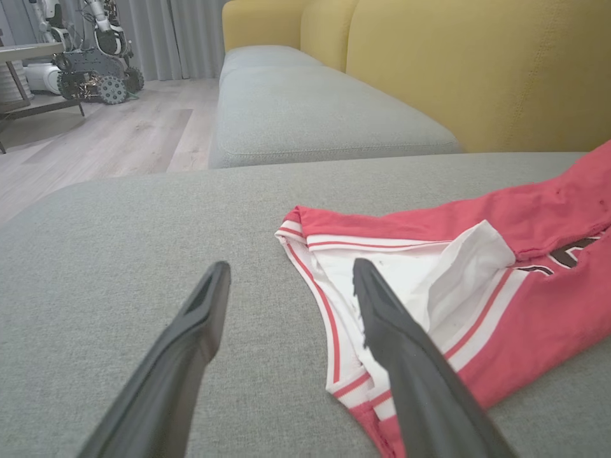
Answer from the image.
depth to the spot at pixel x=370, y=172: 17.0 inches
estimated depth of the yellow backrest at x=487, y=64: 26.9 inches
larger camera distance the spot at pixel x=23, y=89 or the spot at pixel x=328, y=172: the spot at pixel x=23, y=89
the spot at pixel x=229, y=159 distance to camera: 24.5 inches
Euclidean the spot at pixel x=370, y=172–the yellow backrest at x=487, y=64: 18.8 inches
